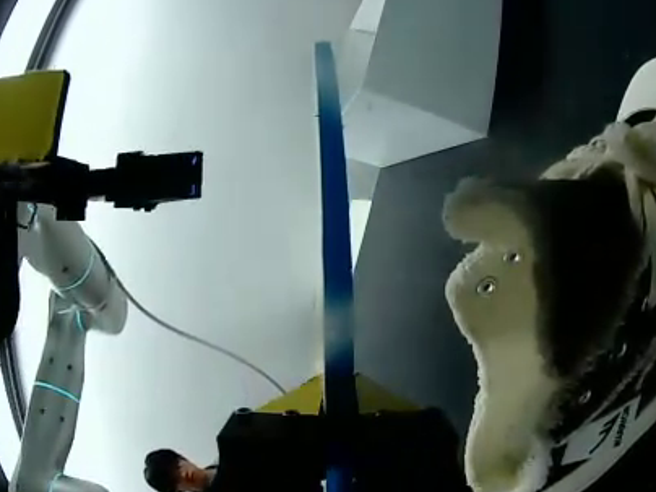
**Question:** Distance from the spot at pixel [380, 270] to the spot at pixel [250, 69]? (in inches) Just the number.
**Answer:** 51.2

**Question:** Distance from the spot at pixel [208, 197] to the spot at pixel [198, 314]? (in inches) Just the number.
**Answer:** 22.4

**Question:** Distance from the spot at pixel [439, 275] to the spot at pixel [578, 82]? (in inches) Just the number.
**Answer:** 9.8

